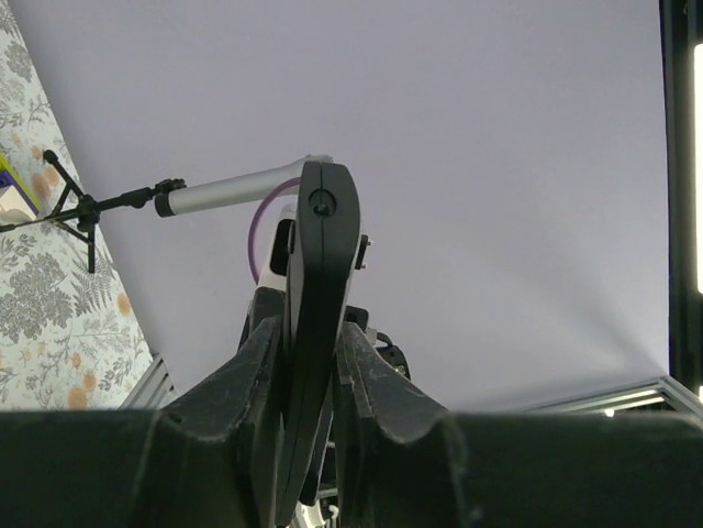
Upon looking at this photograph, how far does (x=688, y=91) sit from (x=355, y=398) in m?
2.660

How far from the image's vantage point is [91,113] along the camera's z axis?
0.747m

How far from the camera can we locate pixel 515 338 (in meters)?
0.903

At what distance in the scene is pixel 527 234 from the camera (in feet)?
2.764

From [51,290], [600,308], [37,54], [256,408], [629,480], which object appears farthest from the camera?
[600,308]

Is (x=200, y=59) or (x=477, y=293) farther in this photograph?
(x=477, y=293)

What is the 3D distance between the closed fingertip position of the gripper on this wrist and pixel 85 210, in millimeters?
602

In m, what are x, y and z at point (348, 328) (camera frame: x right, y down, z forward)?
(-0.001, 0.017, 0.127)

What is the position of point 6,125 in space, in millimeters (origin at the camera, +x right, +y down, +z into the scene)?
(-463, -185, 600)

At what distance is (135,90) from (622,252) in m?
0.873

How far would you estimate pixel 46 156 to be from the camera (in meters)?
0.659

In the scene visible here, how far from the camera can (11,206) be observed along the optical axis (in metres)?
0.531

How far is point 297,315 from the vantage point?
0.100m

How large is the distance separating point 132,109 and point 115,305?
32.5 cm

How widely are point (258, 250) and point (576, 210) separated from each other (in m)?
0.552

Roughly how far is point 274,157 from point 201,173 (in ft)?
0.415

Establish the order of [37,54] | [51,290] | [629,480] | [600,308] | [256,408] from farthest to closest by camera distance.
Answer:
[600,308], [37,54], [51,290], [256,408], [629,480]

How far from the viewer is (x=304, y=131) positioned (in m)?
0.775

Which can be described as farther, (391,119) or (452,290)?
(452,290)

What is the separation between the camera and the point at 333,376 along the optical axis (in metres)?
0.111

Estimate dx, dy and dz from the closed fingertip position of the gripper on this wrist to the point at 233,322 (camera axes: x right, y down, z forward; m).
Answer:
(-0.209, 0.089, 0.719)

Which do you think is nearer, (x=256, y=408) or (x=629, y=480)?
(x=629, y=480)

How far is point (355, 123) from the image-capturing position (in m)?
0.775

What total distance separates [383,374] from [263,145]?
0.734 metres

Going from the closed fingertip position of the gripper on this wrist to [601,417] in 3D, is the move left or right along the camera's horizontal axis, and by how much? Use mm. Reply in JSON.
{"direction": "right", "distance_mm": 30}

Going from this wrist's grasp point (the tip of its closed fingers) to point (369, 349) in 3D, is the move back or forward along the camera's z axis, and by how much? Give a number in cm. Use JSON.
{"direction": "back", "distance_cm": 3.8}

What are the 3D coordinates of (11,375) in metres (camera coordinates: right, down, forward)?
(-0.386, 0.127, 0.506)
